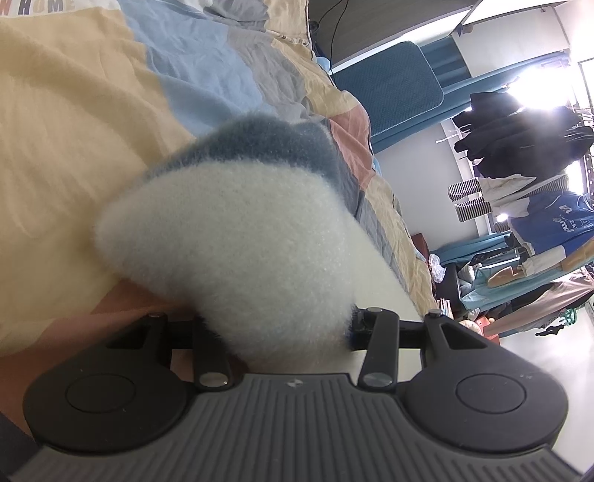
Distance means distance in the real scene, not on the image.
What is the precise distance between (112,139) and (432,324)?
18.8 cm

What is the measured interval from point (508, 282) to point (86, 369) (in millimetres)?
1802

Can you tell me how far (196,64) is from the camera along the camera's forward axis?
0.754 feet

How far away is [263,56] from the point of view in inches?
14.54

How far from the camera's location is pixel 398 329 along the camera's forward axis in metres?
0.09

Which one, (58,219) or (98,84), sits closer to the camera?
(58,219)

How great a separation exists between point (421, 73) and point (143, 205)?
4.401 ft

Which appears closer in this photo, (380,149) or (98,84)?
(98,84)

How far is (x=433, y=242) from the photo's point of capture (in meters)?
2.30

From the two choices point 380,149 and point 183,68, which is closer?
point 183,68

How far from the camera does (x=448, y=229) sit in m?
2.19

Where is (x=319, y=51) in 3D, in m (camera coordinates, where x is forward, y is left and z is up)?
(1.054, -0.101, 0.799)

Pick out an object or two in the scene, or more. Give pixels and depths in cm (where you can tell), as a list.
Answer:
- clothes rack [527,178]
- bed [74,130]: 11.4 cm

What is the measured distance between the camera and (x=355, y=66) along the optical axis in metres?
1.11

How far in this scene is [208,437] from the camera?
0.04m

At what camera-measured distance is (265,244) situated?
0.09 meters

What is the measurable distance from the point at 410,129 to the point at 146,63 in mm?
1992

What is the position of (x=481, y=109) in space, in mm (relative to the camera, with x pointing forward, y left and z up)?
(1240, -1056, 705)
